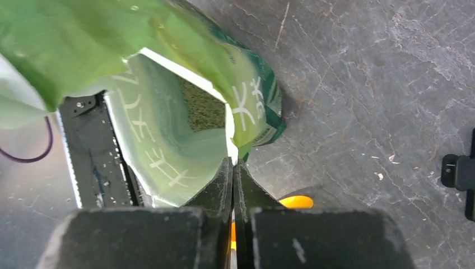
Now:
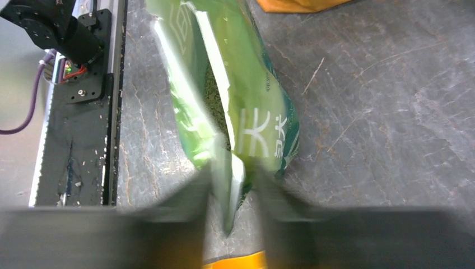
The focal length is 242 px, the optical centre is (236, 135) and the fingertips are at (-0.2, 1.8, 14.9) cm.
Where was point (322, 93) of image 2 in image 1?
[293, 44]
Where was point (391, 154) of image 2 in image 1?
[372, 92]
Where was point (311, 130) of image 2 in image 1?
[289, 87]
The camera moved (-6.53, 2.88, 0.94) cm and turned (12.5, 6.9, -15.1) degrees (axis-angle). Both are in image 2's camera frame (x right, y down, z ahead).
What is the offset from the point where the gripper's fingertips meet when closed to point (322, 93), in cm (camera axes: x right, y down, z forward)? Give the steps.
Same point in image 1: (293, 44)
Lens distortion: small
Corrected for the turn = (293, 44) rotated by (-12.5, -6.9, 15.1) degrees = (275, 114)
Shift in x = 275 − 322 = -47 px
Pixels from centre = 275 − 236 = 39 px
Depth = (focal length × move right − pixels from centre × move ahead) / shift = (242 × (-6.53) − 39 × 0.94) / (-47) = (-1580.26 − 36.66) / (-47) = -1616.92 / (-47) = 34.4 cm
Right of the camera = (x − centre x) × depth / focal length = (322 − 236) × 34.4 / 242 = 12.2 cm
Down from the camera = (y − centre y) × depth / focal length = (93 − 135) × 34.4 / 242 = -6.0 cm
From the fingertips = (right, down, depth) − fingertips = (12.2, -6.0, 34.4) − (-0.2, 1.8, 14.9) = (12.4, -7.8, 19.5) cm
Between the fingers? no
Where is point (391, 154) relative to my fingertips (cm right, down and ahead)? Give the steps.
Same point in image 1: (372, 92)
Lens distortion: small
Corrected for the turn = (372, 92) rotated by (-12.5, -6.9, 15.1) degrees = (335, 177)
Shift in x = 335 − 391 = -56 px
Pixels from centre = 335 − 236 = 99 px
Depth = (focal length × move right − pixels from centre × move ahead) / shift = (242 × (-6.53) − 99 × 0.94) / (-56) = (-1580.26 − 93.06) / (-56) = -1673.32 / (-56) = 29.9 cm
Right of the camera ≈ 19.3 cm
Down from the camera ≈ 2.5 cm
From the fingertips = (right, down, depth) − fingertips = (19.3, 2.5, 29.9) − (-0.2, 1.8, 14.9) = (19.5, 0.7, 15.0) cm
Between the fingers? no
